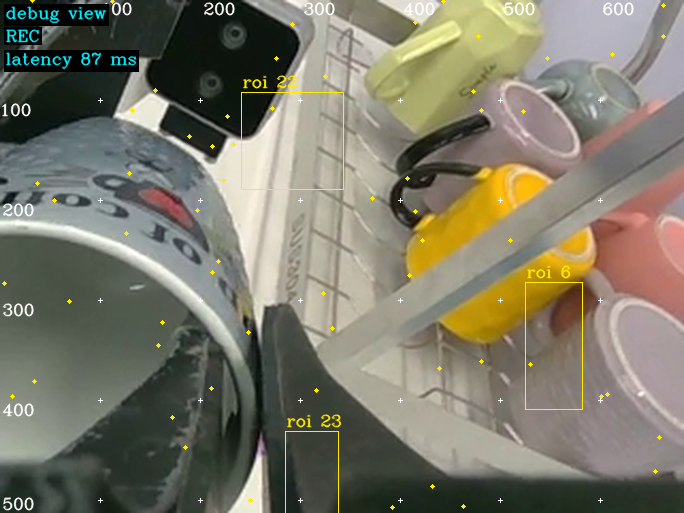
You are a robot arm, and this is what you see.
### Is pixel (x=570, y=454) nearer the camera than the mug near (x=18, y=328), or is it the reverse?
mug near (x=18, y=328)

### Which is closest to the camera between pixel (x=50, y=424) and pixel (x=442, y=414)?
pixel (x=50, y=424)

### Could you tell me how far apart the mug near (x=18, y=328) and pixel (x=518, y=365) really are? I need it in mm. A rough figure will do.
446

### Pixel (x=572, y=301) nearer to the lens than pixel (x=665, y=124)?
No.

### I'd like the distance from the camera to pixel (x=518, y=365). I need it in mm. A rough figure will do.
563

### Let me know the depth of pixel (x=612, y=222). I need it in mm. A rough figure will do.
565

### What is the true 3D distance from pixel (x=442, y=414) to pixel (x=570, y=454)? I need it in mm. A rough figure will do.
94

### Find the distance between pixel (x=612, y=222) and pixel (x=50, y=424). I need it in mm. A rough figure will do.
470

